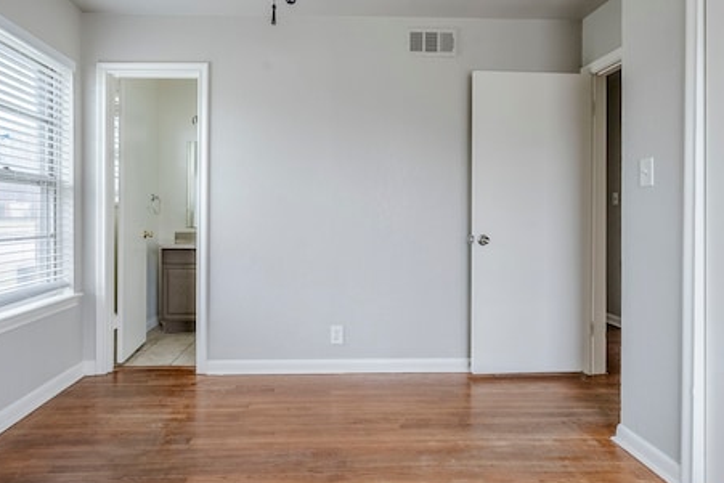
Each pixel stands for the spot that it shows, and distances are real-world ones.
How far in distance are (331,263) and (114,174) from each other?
1620mm

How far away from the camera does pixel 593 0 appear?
119 inches

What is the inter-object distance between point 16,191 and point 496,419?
2.87m

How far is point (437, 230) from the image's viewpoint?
339cm

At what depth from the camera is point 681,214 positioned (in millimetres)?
2002

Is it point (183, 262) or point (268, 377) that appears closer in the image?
point (268, 377)

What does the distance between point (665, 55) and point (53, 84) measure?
3.28m

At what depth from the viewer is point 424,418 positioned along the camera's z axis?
8.86ft

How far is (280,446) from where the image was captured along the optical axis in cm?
235

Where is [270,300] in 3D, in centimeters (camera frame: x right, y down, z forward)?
(-63, 40, 334)

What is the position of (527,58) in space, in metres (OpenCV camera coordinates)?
(1.16, -1.29, 3.37)

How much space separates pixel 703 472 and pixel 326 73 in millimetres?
2840

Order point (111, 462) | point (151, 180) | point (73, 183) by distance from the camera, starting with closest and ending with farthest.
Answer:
1. point (111, 462)
2. point (73, 183)
3. point (151, 180)

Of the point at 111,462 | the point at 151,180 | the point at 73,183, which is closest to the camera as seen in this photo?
the point at 111,462

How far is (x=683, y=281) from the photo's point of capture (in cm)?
200

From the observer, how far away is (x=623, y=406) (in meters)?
2.45

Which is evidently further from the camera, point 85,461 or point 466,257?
point 466,257

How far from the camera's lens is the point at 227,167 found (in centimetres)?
323

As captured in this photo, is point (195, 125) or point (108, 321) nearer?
point (108, 321)

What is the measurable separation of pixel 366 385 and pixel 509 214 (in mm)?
1454

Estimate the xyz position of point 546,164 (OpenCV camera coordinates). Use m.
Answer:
(1.22, -0.52, 3.25)

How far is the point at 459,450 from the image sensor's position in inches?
92.8

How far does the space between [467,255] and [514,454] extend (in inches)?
54.4
